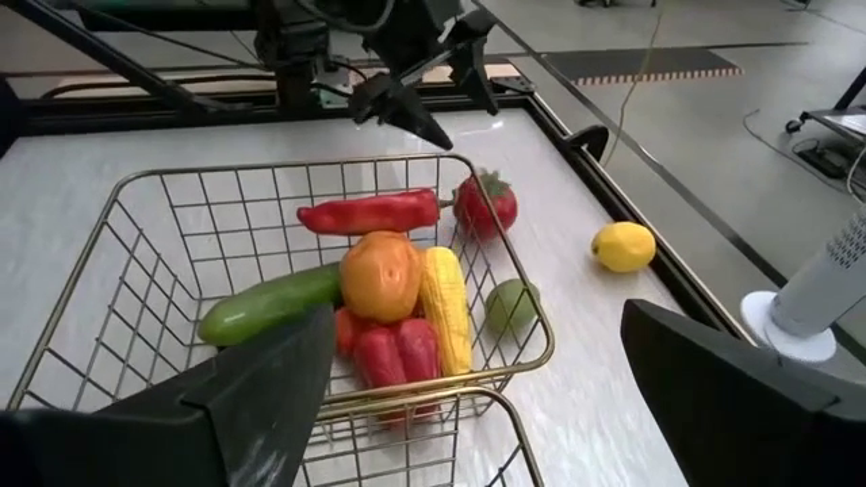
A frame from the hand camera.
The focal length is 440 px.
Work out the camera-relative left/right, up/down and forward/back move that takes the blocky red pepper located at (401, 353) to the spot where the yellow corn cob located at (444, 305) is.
31 mm to the right, 29 mm up and 43 mm forward.

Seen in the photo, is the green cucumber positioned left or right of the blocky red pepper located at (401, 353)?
Left.

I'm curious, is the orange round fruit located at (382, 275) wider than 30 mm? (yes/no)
Yes.

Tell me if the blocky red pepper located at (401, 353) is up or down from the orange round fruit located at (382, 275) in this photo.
Down.

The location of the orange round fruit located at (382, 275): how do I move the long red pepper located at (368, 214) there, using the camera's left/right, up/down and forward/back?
17 mm to the right, 48 mm down and 44 mm back.

